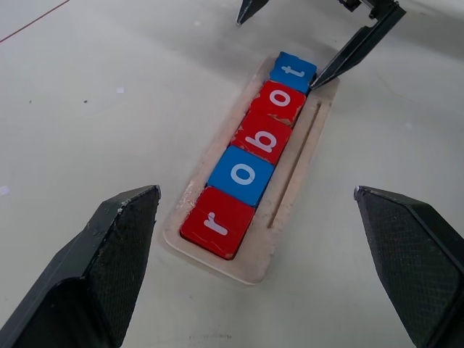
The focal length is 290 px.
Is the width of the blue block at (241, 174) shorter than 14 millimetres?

no

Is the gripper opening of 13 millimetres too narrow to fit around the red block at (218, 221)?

yes

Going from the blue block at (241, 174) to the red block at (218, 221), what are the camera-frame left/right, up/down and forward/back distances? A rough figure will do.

13 millimetres to the left, 26 millimetres down and 15 millimetres back

